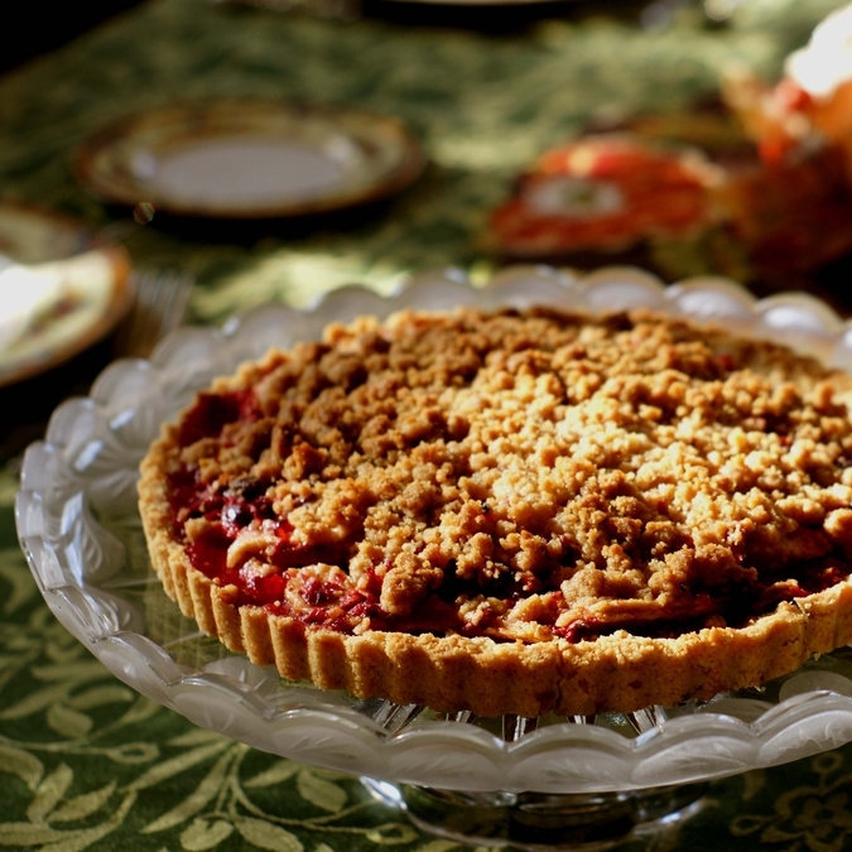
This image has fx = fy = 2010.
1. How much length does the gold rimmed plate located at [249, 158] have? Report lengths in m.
0.18
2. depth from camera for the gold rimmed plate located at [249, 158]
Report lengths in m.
1.04
